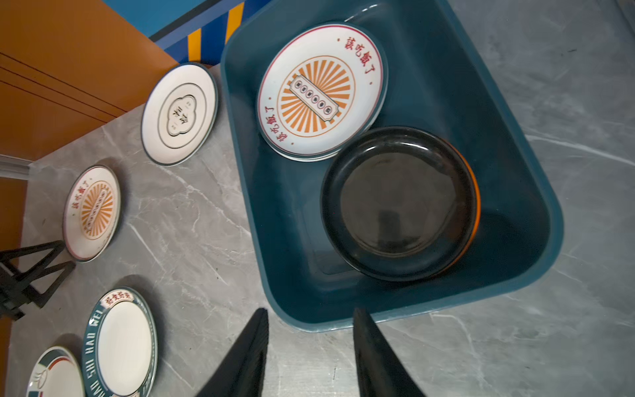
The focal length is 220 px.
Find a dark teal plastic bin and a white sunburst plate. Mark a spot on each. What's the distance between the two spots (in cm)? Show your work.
Dark teal plastic bin: pixel (444, 98), depth ≈ 24.8 cm
White sunburst plate: pixel (322, 87), depth ≈ 29.8 cm
Gap across the image ≈ 13.7 cm
Depth gap = 29.8 − 24.8 = 5.0 cm
Distance = √(gap across the image² + depth gap²) = √(13.7² + 5.0²) = 14.6 cm
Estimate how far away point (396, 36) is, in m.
0.285
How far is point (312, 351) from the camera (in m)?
0.270
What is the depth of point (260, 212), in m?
0.257
